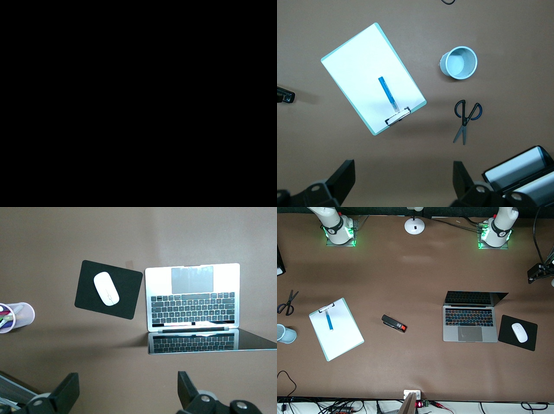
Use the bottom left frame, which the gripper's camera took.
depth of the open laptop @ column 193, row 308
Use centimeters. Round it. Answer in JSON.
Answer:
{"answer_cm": 55}
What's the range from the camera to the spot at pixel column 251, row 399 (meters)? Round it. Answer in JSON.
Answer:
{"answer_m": 0.58}
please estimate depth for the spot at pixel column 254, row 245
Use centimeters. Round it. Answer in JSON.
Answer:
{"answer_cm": 53}
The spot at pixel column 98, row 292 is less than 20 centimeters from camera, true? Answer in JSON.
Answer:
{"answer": false}
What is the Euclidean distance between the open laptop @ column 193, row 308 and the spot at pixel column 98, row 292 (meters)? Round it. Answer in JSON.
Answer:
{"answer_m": 0.31}
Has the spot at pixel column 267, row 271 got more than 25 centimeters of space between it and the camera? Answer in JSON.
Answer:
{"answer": true}
